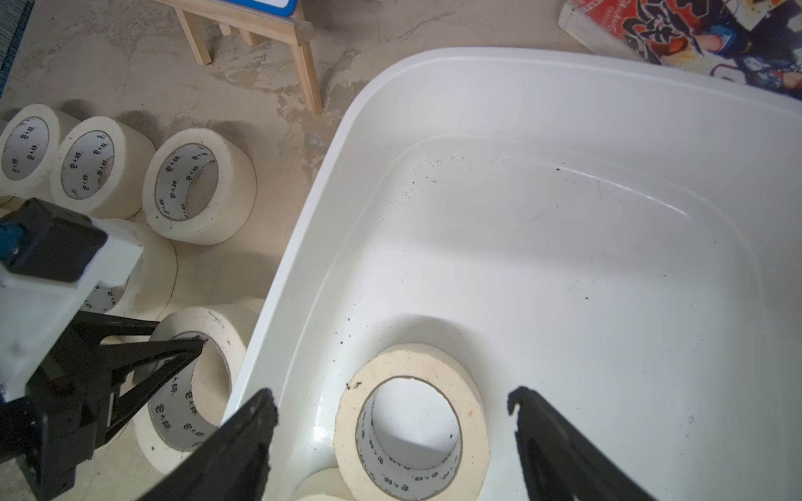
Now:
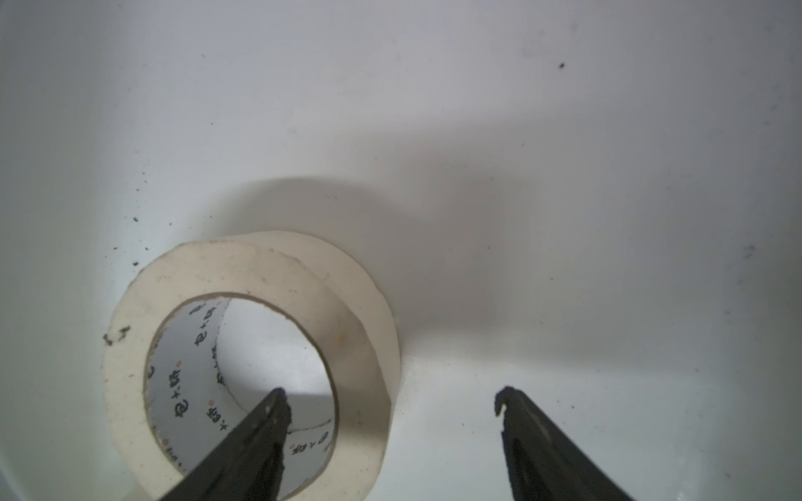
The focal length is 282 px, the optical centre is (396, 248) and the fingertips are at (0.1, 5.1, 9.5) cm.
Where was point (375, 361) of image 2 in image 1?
[484, 431]
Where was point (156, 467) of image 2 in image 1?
[352, 464]
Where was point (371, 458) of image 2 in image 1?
[475, 485]
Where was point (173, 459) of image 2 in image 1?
[362, 462]
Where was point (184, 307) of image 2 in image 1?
[391, 380]
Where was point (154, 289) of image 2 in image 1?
[379, 367]
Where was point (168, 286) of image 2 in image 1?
[387, 367]
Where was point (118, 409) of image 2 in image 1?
[341, 425]
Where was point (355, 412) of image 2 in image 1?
[471, 456]
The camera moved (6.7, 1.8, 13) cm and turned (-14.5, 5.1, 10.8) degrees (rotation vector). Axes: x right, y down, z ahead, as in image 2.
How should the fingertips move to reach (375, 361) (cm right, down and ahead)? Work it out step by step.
In image 1: (484, 431)
Lens distortion: small
With the camera's turn undone = (484, 431) rotated by (14.5, -5.1, -10.8) degrees = (471, 325)
Parallax in x = 471 − 375 = 96 px
Pixels from centre = 471 − 396 = 75 px
Depth = (focal length × move right − pixels from centre × move ahead) ÷ parallax = (282 × 6.7 − 75 × 13) ÷ 96 = (1889.4 − 975) ÷ 96 = 914.4 ÷ 96 = 9.5 cm
Right of the camera ≈ -0.7 cm
Down from the camera ≈ 3.6 cm
Offset = (right, down, depth) − fingertips = (-0.7, 3.6, 9.5) − (0.1, 5.1, 9.5) = (-0.8, -1.5, 0.0) cm
If I closed now, would that point be between the fingertips? maybe
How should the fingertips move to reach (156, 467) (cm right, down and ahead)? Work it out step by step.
In image 1: (352, 464)
Lens distortion: small
With the camera's turn undone = (352, 464) rotated by (14.5, -5.1, -10.8) degrees = (364, 375)
Parallax in x = 364 − 156 = 208 px
Pixels from centre = 364 − 396 = -32 px
Depth = (focal length × move right − pixels from centre × move ahead) ÷ parallax = (282 × 6.7 − (-32) × 13) ÷ 208 = (1889.4 − (-416)) ÷ 208 = 2305.4 ÷ 208 = 11.1 cm
Right of the camera ≈ -9.5 cm
Down from the camera ≈ 8.1 cm
Offset = (right, down, depth) − fingertips = (-9.5, 8.1, 11.1) − (0.1, 5.1, 9.5) = (-9.6, 3.0, 1.6) cm
If I closed now, would that point be between the fingertips? no
